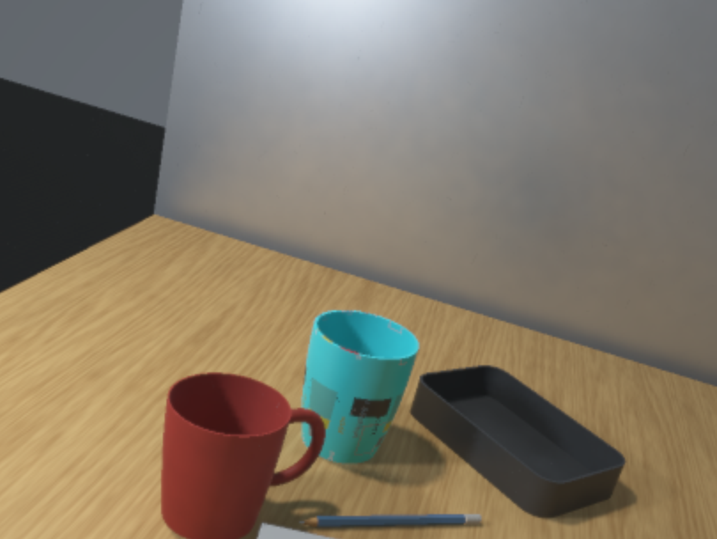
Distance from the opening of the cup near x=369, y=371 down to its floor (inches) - 3.7 inches
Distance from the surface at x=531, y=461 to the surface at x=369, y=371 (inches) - 8.0 inches
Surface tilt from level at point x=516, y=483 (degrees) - 90°
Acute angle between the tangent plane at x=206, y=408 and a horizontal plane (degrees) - 86°
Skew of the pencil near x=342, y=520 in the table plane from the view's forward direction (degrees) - 68°
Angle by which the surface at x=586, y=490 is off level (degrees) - 90°
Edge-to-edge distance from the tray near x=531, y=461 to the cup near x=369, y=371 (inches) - 2.2 inches
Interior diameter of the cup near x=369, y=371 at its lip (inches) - 3.1 inches
